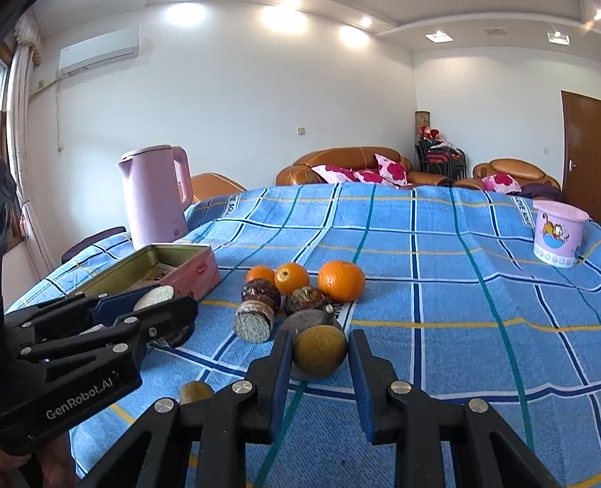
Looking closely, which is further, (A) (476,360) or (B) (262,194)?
(B) (262,194)

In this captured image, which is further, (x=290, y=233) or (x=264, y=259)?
(x=290, y=233)

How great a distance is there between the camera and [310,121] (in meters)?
2.800

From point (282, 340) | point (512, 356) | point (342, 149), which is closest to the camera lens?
point (282, 340)

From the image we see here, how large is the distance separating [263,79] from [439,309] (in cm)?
285.7

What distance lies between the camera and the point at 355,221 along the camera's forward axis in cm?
44.7

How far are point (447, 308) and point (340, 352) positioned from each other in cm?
15.8

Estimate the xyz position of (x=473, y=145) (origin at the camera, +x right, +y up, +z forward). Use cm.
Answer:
(265.0, 163.8, 322.6)

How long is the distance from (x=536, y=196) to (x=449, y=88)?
2327 millimetres

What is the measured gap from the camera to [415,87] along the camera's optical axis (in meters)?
3.703

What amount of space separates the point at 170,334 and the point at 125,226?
92.46 inches

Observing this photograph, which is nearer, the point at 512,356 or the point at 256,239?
the point at 512,356

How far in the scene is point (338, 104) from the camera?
9.674ft

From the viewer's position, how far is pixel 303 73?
257.8cm

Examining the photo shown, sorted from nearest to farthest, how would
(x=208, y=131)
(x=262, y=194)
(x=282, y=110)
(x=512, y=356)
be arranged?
(x=512, y=356), (x=262, y=194), (x=208, y=131), (x=282, y=110)

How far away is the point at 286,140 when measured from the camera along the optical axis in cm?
270.2

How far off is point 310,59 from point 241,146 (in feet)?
4.710

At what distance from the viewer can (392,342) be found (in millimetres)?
186

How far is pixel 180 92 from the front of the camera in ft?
6.364

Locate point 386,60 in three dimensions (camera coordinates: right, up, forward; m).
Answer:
(1.284, 2.966, 3.214)

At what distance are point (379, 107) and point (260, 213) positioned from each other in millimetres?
3654

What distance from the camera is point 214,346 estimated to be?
8.08 inches

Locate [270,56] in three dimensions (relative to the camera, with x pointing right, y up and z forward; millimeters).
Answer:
(-362, 2073, 2310)
